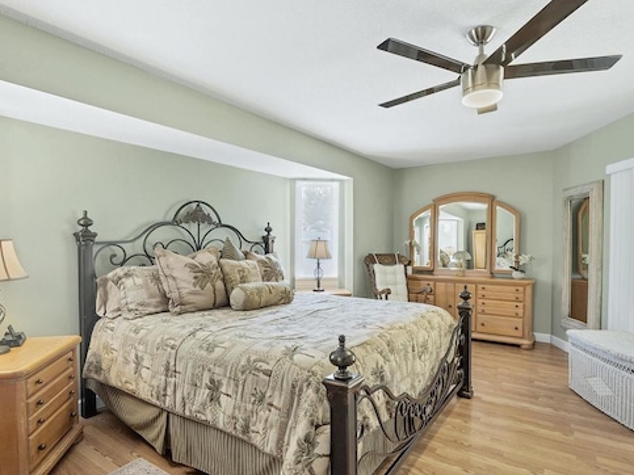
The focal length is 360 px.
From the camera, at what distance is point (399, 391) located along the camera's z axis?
2070mm

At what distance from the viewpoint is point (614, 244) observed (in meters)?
3.70

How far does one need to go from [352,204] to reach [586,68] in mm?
3264

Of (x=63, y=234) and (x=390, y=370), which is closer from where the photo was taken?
(x=390, y=370)

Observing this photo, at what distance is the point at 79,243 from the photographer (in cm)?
277

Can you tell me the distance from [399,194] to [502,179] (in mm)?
1530

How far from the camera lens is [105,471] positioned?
2.07m

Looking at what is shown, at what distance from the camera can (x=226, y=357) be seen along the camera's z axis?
75.3 inches

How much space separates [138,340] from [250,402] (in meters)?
1.03

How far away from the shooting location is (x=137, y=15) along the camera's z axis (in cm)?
192

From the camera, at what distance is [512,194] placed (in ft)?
16.9

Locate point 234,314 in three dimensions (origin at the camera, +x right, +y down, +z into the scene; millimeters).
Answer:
(-627, 586, 2705)

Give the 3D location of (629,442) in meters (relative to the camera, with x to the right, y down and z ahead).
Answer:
(2.10, 1.38, 2.39)

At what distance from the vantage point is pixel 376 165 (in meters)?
5.60

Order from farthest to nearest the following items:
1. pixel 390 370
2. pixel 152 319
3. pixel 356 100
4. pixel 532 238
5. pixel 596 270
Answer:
1. pixel 532 238
2. pixel 596 270
3. pixel 356 100
4. pixel 152 319
5. pixel 390 370

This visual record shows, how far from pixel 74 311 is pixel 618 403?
4.20 m

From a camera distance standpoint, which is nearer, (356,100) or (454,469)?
(454,469)

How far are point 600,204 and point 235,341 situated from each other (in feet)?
13.5

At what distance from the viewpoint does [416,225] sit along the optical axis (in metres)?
5.85

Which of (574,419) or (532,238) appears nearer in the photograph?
(574,419)

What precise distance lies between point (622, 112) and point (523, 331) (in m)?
2.66

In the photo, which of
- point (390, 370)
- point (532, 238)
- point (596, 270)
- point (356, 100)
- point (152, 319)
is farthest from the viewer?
point (532, 238)

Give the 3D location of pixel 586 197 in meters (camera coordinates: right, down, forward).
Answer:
(3.18, -0.47, 4.32)
